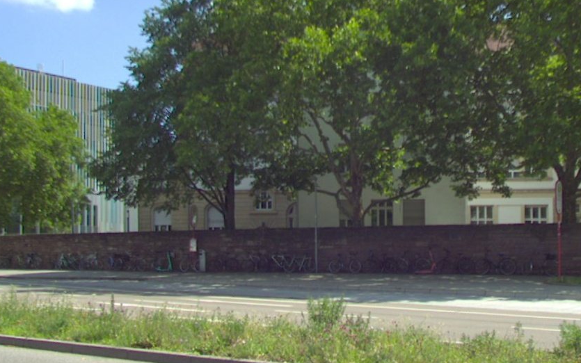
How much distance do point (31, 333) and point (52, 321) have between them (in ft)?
2.91

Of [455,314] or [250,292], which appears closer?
[455,314]

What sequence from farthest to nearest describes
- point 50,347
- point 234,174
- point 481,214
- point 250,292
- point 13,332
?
point 481,214
point 234,174
point 250,292
point 13,332
point 50,347

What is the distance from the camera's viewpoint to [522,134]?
2498cm

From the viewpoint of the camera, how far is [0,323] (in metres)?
10.4

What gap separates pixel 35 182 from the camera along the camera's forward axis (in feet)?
175

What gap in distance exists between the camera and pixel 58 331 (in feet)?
32.0

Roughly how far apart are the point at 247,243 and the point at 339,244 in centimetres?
542

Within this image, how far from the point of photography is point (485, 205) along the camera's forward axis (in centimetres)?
5780

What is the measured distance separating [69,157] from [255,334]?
46790 mm

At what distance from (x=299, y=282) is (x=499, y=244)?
8967 millimetres

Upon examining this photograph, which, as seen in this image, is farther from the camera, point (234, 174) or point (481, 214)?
point (481, 214)

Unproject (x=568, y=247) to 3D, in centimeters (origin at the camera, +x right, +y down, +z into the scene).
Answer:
(1174, 268, 2872)

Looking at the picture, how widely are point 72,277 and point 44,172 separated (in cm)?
1512

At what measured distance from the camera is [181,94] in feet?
114

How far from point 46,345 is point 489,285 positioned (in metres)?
18.4

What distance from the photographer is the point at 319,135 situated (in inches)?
1413

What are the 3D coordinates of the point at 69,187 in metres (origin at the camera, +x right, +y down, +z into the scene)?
(-16.89, 0.50, 54.01)

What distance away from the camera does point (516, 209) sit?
57557 mm

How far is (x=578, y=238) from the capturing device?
28.6 m

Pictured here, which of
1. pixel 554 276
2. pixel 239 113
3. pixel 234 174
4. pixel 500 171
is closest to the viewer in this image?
pixel 554 276

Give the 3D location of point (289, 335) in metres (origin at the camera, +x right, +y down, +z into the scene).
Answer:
(-0.01, 1.78, 8.14)

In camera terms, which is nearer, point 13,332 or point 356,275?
point 13,332
